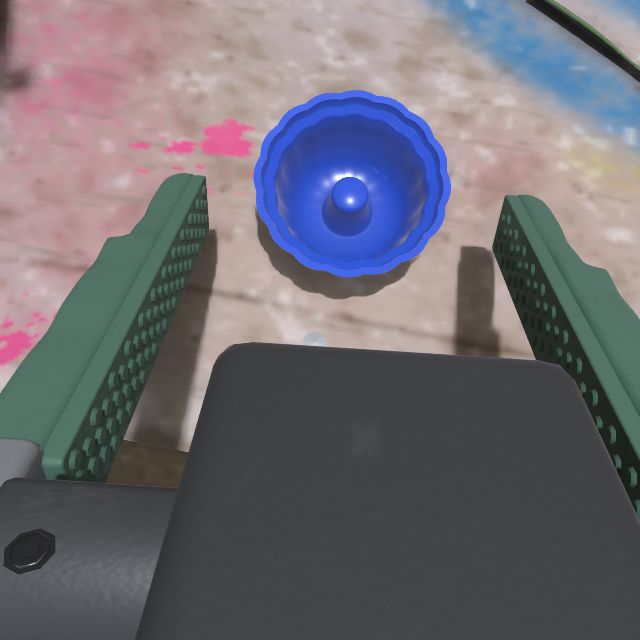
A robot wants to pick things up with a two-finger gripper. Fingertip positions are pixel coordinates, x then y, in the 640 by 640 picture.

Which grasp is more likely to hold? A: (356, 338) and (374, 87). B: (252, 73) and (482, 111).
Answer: A

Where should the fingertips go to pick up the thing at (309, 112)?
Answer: [[229, 187], [467, 225]]

